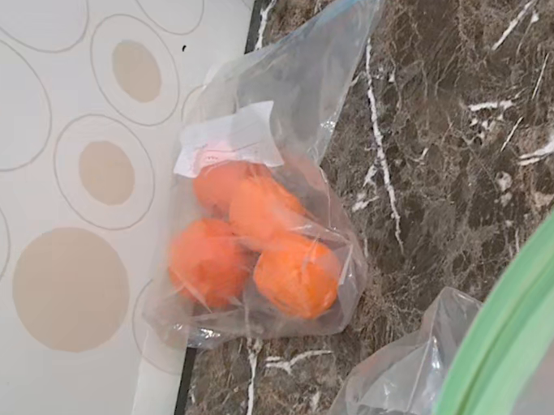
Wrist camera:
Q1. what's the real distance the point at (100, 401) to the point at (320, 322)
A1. 9.1 inches

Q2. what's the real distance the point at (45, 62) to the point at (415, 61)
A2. 13.0 inches

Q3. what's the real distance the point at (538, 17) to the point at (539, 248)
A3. 17.4 inches

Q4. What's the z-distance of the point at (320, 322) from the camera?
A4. 17.4 inches

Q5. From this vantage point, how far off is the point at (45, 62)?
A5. 22.1 inches

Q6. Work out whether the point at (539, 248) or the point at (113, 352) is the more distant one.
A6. the point at (113, 352)

